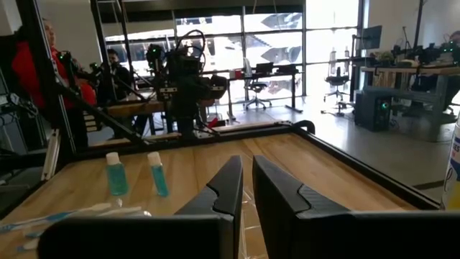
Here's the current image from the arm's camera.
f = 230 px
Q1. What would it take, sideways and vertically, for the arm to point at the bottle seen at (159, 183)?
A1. left 15.3cm, down 22.0cm

